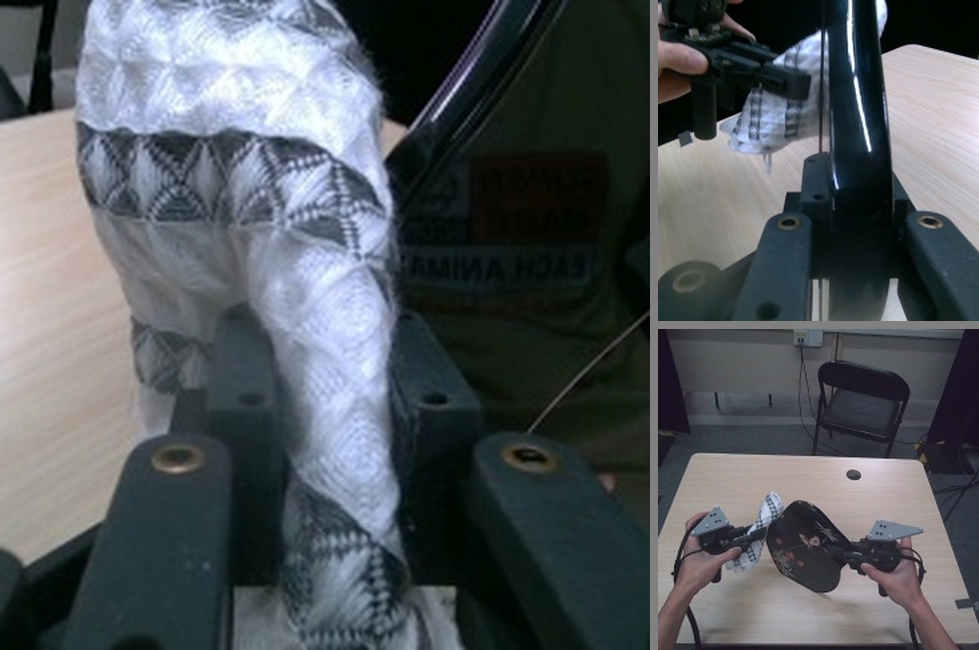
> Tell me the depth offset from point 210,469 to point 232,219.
2.2 centimeters.
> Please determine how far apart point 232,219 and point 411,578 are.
roughly 5.3 centimeters
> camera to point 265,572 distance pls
That's 7.9 centimeters.
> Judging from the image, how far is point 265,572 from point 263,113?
My estimate is 6.0 centimeters.
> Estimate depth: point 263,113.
Roughly 9.0 centimeters.
